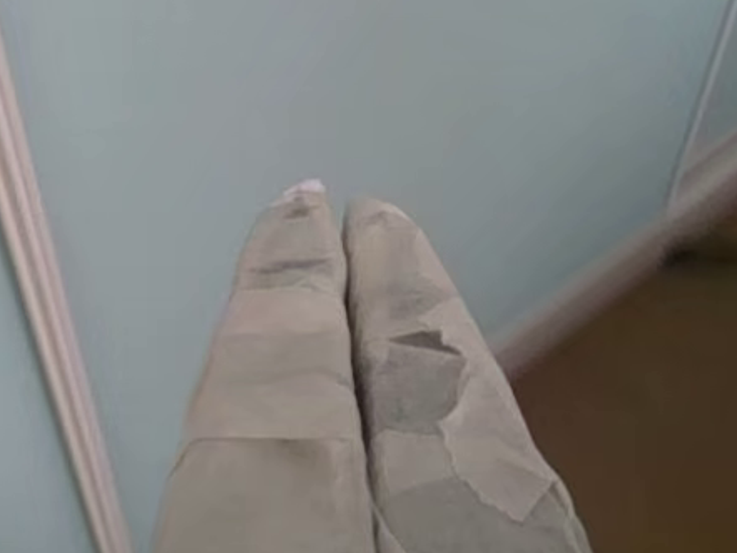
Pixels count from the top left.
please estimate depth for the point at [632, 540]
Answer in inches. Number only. 46.0
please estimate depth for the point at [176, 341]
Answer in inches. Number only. 29.3
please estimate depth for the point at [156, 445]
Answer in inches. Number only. 32.0
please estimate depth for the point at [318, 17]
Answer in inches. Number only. 25.7
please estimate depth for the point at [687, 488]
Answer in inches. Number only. 47.7
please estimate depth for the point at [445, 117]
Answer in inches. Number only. 32.1
